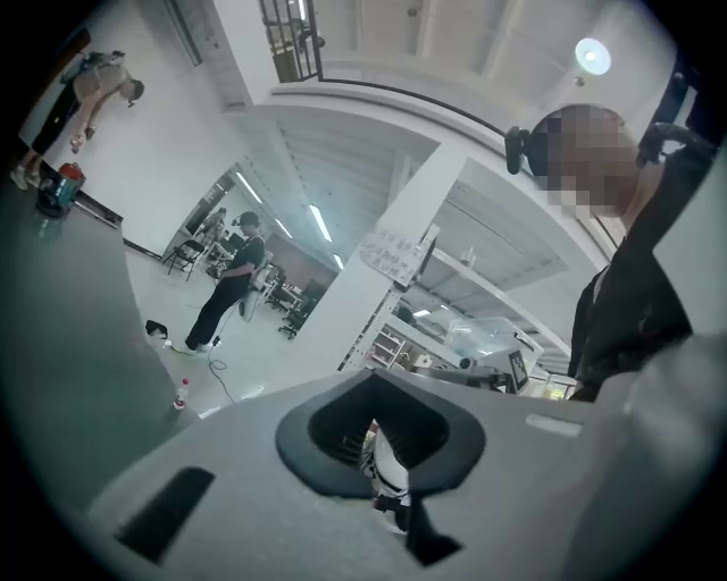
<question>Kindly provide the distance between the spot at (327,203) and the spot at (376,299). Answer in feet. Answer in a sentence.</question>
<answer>The straight-line distance between the spot at (327,203) and the spot at (376,299) is 10.0 ft.</answer>
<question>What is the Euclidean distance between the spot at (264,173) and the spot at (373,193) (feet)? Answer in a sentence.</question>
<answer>The estimated distance from the spot at (373,193) to the spot at (264,173) is 10.1 ft.</answer>
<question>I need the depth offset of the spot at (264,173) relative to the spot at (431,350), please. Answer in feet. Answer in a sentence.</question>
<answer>The spot at (264,173) is more remote from the camera than the spot at (431,350) by 8.1 ft.</answer>
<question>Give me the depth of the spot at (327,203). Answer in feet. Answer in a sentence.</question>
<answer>The picture puts the spot at (327,203) at a depth of 10.2 ft.</answer>
